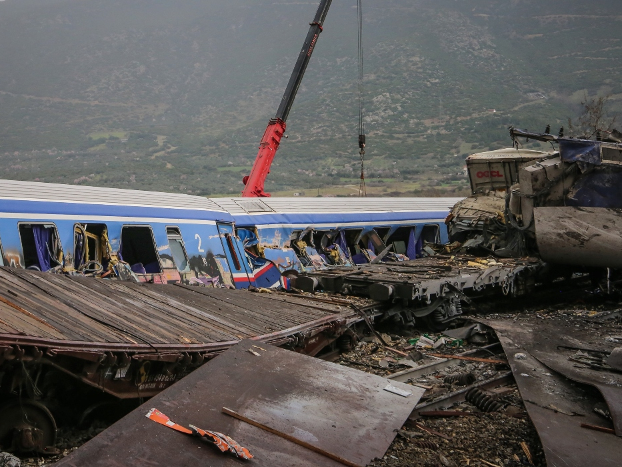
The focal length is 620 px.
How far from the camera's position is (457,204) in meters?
16.7

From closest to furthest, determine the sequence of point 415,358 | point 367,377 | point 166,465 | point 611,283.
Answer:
point 166,465 → point 367,377 → point 415,358 → point 611,283

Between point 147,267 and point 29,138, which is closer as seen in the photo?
point 147,267

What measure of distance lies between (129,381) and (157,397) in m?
0.98

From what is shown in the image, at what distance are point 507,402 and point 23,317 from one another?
518 cm

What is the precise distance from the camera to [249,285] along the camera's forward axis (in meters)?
13.3

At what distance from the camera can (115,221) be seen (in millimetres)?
10917

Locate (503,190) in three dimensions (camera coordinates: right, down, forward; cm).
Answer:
(507, -114, 1668)

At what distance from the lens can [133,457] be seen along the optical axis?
3955mm

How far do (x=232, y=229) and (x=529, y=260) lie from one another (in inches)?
262

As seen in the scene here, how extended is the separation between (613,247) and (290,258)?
6.77 metres

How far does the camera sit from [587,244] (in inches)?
510

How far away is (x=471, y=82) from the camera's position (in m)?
71.1

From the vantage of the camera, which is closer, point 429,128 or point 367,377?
point 367,377

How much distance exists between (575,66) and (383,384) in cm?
8183

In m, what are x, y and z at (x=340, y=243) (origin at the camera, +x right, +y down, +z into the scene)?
(0.79, 0.26, 16.78)

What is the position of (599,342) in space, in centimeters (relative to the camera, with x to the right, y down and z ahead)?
(423, 160, 933)

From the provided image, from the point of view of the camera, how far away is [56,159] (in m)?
56.5

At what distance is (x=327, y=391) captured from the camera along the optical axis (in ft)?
17.9

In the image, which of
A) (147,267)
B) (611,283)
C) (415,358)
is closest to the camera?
(415,358)

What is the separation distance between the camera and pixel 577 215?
13.0m

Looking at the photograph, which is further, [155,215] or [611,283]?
[611,283]

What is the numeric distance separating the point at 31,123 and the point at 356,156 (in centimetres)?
3850
